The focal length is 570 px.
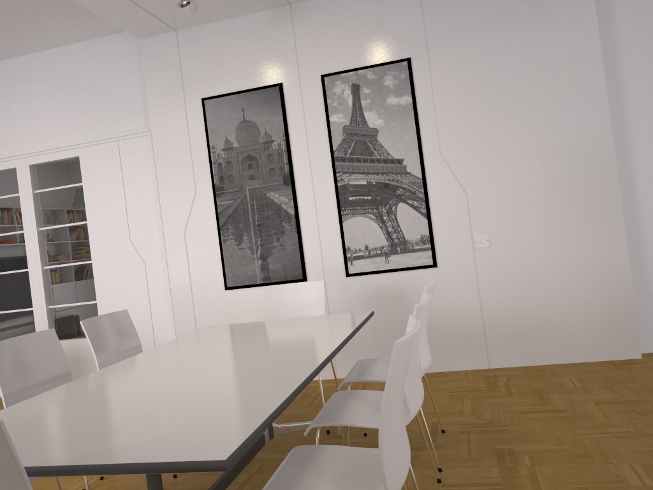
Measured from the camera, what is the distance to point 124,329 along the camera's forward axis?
3711 millimetres

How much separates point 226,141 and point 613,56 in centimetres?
334

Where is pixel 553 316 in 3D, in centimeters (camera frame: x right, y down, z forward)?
(183, 67, 454)

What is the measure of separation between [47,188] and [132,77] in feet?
4.87

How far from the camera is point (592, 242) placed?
4.47 metres

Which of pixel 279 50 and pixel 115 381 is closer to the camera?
pixel 115 381

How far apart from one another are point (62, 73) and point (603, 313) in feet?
18.1

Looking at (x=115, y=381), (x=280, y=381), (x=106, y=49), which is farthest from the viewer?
(x=106, y=49)

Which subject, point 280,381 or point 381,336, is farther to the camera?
point 381,336

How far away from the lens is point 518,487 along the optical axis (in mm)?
2564

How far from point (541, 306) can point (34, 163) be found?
5090mm

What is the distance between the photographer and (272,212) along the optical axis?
16.6 ft

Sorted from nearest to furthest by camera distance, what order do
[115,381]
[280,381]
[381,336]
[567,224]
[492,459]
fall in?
1. [280,381]
2. [115,381]
3. [492,459]
4. [567,224]
5. [381,336]

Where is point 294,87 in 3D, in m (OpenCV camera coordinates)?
(-0.29, -1.29, 5.01)

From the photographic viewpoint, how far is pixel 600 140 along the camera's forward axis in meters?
4.44

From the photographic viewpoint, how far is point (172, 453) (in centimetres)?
147

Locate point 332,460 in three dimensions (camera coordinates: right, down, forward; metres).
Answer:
(0.02, 0.78, 1.94)

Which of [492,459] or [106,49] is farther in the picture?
[106,49]

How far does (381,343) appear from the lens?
4870 mm

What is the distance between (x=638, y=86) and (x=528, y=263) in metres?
1.65

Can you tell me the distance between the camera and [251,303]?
514 centimetres

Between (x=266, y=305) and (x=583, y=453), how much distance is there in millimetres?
2254

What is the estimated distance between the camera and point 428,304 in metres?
2.38
